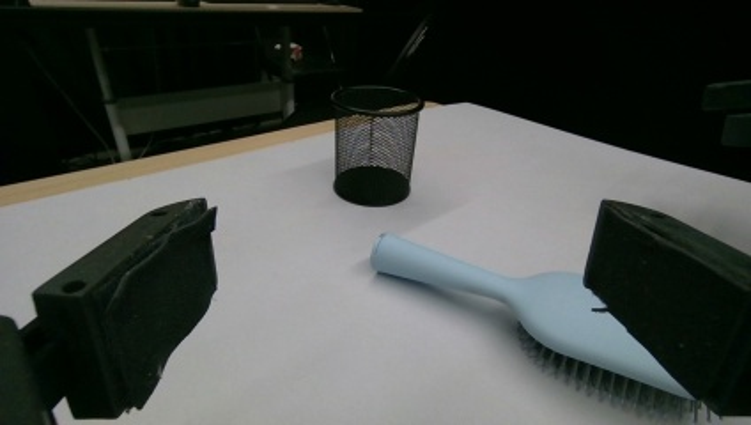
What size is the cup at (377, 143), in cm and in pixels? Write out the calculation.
Physical size ≈ 12.9 cm
Edge pixels: (377, 85), (377, 206)
Size in pixels = 206 - 85 = 121 px
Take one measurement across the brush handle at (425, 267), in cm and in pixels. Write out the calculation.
Physical size ≈ 10.6 cm
Edge pixels: (372, 248), (516, 300)
Size in pixels = sqrt((516 - 372)^2 + (300 - 248)^2) = 153 px
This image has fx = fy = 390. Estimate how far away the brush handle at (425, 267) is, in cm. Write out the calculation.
Depth = focal length * physical size / size in pixels = 390 * 10.6 / 153 = 27.0 cm
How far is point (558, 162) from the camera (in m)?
0.525
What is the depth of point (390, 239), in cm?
28.9
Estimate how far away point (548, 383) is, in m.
0.228
